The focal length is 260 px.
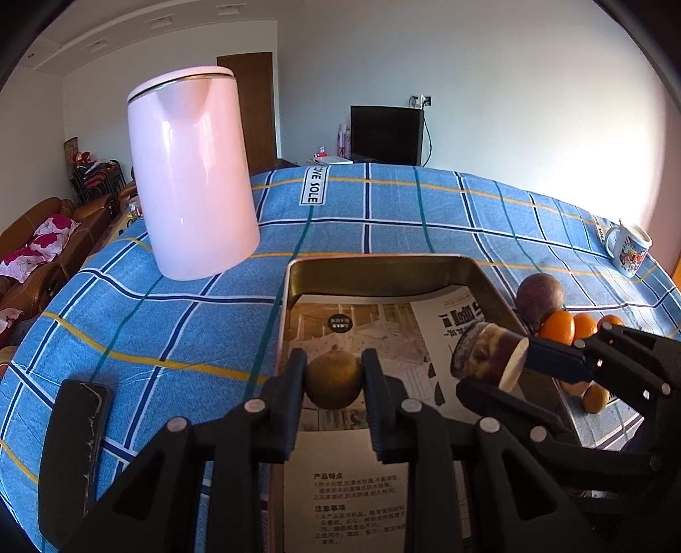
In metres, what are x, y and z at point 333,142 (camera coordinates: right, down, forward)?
(0.003, -1.585, 2.450)

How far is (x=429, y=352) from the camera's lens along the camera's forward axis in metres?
0.176

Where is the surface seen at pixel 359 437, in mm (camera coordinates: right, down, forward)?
(14, 82, 129)

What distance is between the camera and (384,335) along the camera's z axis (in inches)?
7.48

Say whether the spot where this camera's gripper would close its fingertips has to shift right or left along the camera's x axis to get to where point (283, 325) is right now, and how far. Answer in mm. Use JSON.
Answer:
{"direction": "left", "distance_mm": 26}

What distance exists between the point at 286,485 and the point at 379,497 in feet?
0.160

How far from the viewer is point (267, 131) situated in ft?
11.720

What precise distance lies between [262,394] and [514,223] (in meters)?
0.427

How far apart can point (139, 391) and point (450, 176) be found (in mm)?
482

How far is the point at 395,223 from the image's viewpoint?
0.330m

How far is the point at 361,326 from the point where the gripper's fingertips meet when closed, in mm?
71

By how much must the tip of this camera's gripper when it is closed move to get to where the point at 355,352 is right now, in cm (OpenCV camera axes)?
(1.6, 0.8, 4.8)

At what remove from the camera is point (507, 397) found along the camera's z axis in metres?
0.082

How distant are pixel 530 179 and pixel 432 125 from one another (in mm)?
736

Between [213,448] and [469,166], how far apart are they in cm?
166.8

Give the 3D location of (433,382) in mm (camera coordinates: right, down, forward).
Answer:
(67, 61, 157)

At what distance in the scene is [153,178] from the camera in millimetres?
183

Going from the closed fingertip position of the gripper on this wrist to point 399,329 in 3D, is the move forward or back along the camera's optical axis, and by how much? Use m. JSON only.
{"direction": "forward", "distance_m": 0.063}

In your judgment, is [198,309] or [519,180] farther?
[519,180]

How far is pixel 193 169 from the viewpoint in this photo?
19.3 cm

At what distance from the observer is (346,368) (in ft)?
0.335

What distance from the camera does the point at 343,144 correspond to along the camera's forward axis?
210.1 centimetres

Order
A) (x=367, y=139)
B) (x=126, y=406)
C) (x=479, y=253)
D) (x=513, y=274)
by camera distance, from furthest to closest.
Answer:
(x=367, y=139), (x=479, y=253), (x=513, y=274), (x=126, y=406)

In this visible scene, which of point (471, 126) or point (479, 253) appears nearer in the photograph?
point (479, 253)

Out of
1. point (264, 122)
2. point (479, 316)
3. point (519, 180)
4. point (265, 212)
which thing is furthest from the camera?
point (264, 122)

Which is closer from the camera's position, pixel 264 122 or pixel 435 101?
pixel 435 101

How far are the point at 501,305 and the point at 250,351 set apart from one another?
180 mm
